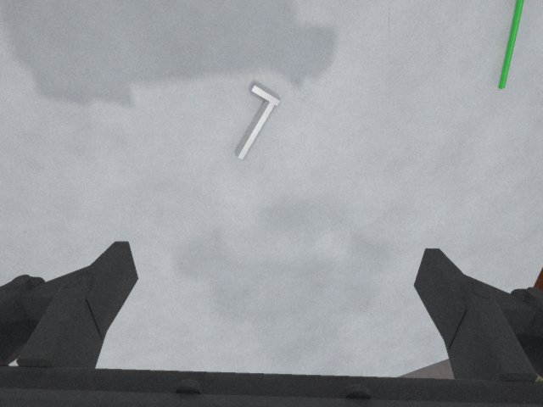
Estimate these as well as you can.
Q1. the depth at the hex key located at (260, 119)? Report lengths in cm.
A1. 22.5cm.

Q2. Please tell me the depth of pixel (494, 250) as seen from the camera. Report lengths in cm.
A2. 39.8cm.

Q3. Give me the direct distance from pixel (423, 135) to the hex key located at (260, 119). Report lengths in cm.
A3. 15.4cm.

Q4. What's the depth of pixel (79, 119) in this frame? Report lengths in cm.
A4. 20.4cm.

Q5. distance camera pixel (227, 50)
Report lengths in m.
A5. 0.203m.

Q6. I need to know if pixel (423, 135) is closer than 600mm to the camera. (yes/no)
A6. Yes.

